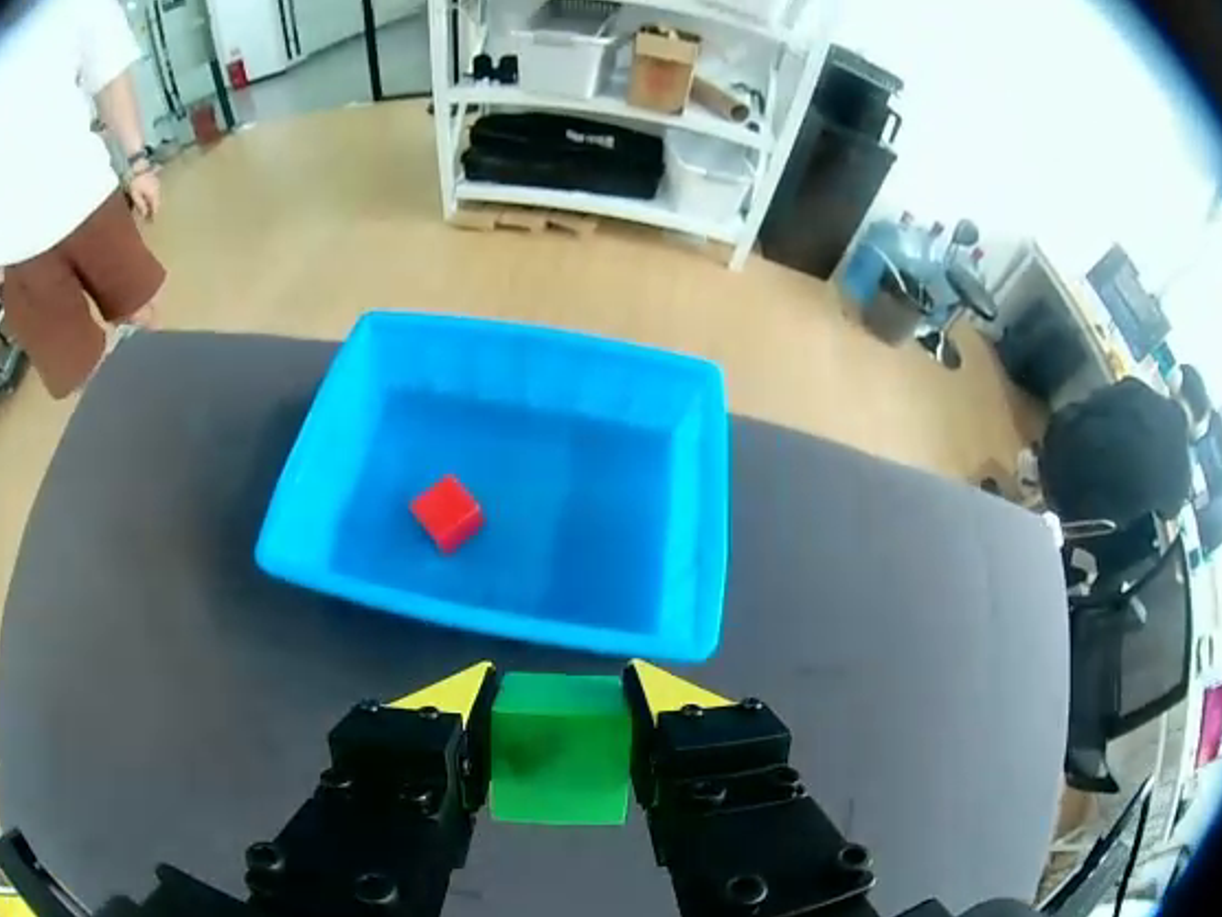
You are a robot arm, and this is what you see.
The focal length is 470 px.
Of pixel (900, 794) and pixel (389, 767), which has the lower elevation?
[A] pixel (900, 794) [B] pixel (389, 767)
A
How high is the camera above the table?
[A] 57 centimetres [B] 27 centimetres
B
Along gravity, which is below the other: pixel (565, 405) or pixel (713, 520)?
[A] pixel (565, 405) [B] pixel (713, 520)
A
